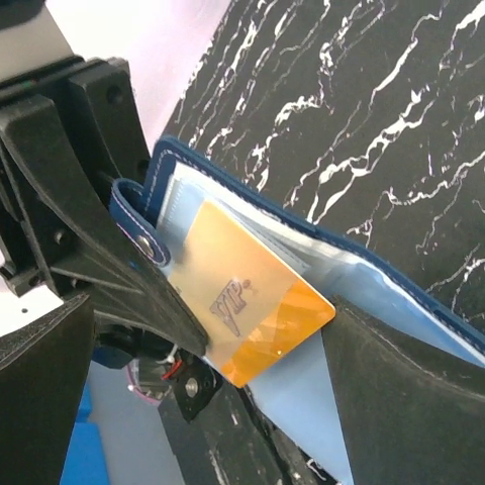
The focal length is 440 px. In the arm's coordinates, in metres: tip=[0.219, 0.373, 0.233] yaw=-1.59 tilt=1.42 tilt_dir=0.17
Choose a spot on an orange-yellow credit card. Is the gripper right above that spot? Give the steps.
Orange-yellow credit card: at (259, 303)
Where the gripper would land: (473, 366)
Error right in the image ≈ 0.012 m, ignoring height (the point only appears left of the landing spot because of the viewpoint)
Error up in the image ≈ -0.001 m
Image right, in the arm's axes = (cos(yaw), sin(yaw)) = (cos(-1.59), sin(-1.59)) = (-0.019, -1.000)
Image up, in the arm's axes = (-sin(yaw), cos(yaw)) = (1.000, -0.019)
Move = error right × image right + error up × image up = 0.012 × (-0.019, -1.000) + (-0.001) × (1.000, -0.019) = (-0.001, -0.012) m
New position = tip + move = (0.219, 0.373) + (-0.001, -0.012) = (0.218, 0.361) m
Length of the move = √((-0.001)² + (-0.012)²) = 0.012 m
Lined up (within 0.02 m)? 0.012 < 0.02, so yes
